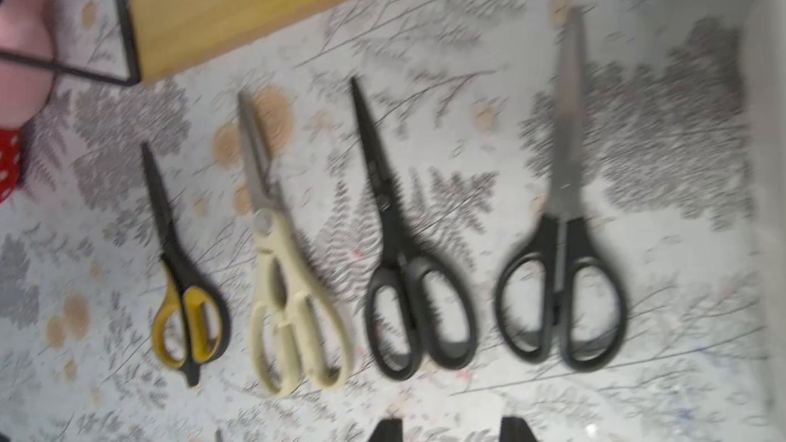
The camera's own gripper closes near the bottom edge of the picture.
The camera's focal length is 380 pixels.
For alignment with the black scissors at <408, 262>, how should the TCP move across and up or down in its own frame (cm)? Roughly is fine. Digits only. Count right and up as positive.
[-3, -3]
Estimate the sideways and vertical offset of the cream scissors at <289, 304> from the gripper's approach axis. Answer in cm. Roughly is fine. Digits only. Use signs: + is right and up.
[-11, -7]
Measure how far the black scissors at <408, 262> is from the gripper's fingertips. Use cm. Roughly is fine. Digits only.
13
